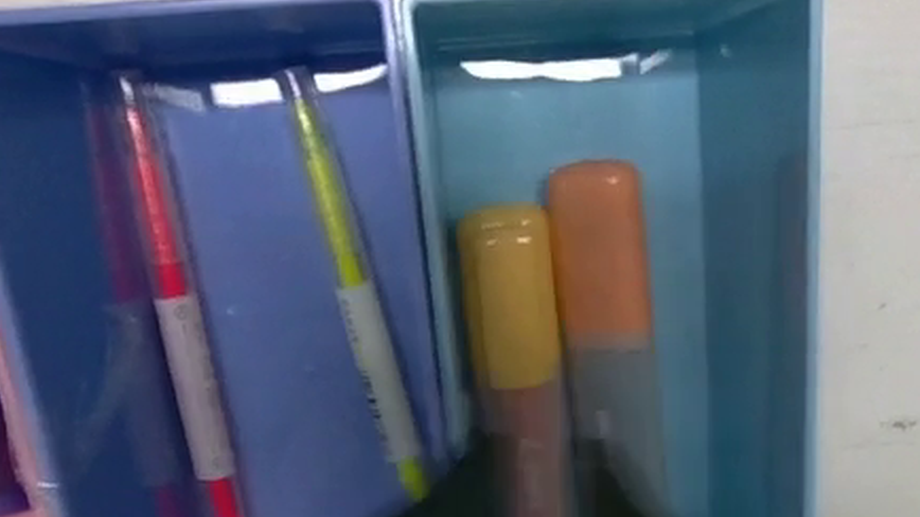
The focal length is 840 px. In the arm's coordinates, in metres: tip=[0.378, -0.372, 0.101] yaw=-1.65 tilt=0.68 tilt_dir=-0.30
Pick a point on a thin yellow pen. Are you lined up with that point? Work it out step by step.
Thin yellow pen: pixel (359, 301)
Where the gripper would land, going straight down: (505, 374)
Offset right in the image ≈ -0.035 m
Offset up in the image ≈ 0.016 m
Image right, in the arm's axes = (cos(yaw), sin(yaw)) = (cos(-1.65), sin(-1.65)) = (-0.079, -0.997)
Image up, in the arm's axes = (-sin(yaw), cos(yaw)) = (0.997, -0.079)
Move = offset right × image right + offset up × image up = -0.035 × (-0.079, -0.997) + 0.016 × (0.997, -0.079) = (0.019, 0.034) m
New position = tip + move = (0.378, -0.372) + (0.019, 0.034) = (0.397, -0.338) m
Distance to move = √(0.019² + 0.034²) = 0.039 m
Lined up (within 0.02 m)? 0.039 ≥ 0.02, so no
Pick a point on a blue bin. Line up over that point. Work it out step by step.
Blue bin: pixel (683, 77)
Where the gripper would land, going straight down: (505, 374)
Offset right in the image ≈ 0.048 m
Offset up in the image ≈ 0.073 m
Image right, in the arm's axes = (cos(yaw), sin(yaw)) = (cos(-1.65), sin(-1.65)) = (-0.079, -0.997)
Image up, in the arm's axes = (-sin(yaw), cos(yaw)) = (0.997, -0.079)
Move = offset right × image right + offset up × image up = 0.048 × (-0.079, -0.997) + 0.073 × (0.997, -0.079) = (0.069, -0.054) m
New position = tip + move = (0.378, -0.372) + (0.069, -0.054) = (0.447, -0.426) m
Distance to move = √(0.069² + (-0.054)²) = 0.088 m
Lined up already (within 0.02 m)? 0.088 ≥ 0.02, so no
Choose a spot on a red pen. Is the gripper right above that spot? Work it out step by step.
Red pen: pixel (174, 301)
Where the gripper would land, going straight down: (505, 374)
Offset right in the image ≈ -0.080 m
Offset up in the image ≈ 0.018 m
Image right, in the arm's axes = (cos(yaw), sin(yaw)) = (cos(-1.65), sin(-1.65)) = (-0.079, -0.997)
Image up, in the arm's axes = (-sin(yaw), cos(yaw)) = (0.997, -0.079)
Move = offset right × image right + offset up × image up = -0.080 × (-0.079, -0.997) + 0.018 × (0.997, -0.079) = (0.024, 0.078) m
New position = tip + move = (0.378, -0.372) + (0.024, 0.078) = (0.402, -0.294) m
Distance to move = √(0.024² + 0.078²) = 0.082 m
Lined up (within 0.02 m)? 0.082 ≥ 0.02, so no
